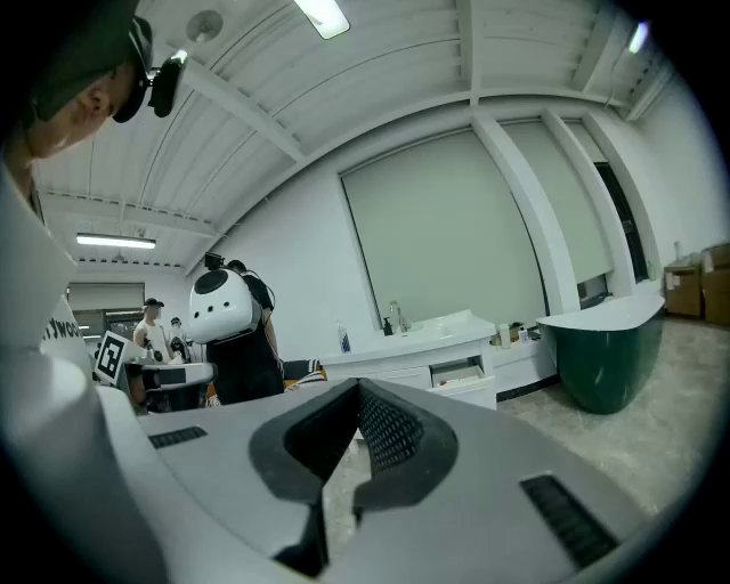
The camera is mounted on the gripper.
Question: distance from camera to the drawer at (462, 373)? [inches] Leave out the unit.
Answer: 31.7

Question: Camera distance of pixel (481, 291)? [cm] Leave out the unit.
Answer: 134.3

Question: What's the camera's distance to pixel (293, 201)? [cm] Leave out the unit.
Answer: 181.2

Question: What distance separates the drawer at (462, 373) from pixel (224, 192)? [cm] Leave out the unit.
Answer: 305.1

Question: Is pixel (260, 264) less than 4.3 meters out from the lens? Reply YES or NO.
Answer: YES

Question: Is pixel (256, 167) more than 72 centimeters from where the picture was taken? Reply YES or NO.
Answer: YES

